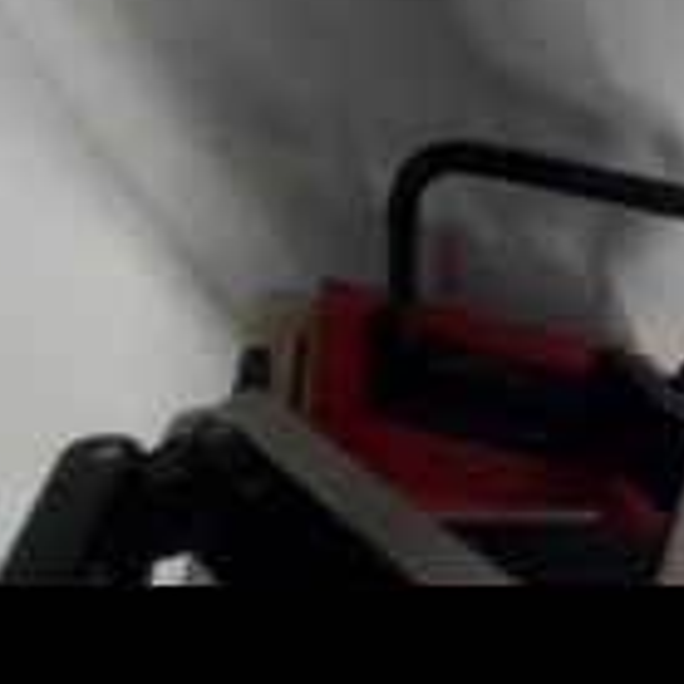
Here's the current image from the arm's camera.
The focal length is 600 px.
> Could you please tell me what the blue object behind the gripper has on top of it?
The object behind the gripper is actually red, and it has a black bar-like frame on it.
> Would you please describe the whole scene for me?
A dark, blurry view shows a red object with a bent black bar attached, against a pale grey and white background. Black and grey jointed gripper parts reach in from the lower left, and a plain black band runs along the bottom of the picture.
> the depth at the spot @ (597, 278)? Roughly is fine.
21 cm
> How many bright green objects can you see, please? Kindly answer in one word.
Zero
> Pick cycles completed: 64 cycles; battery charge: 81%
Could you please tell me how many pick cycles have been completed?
64 pick cycles have been completed.
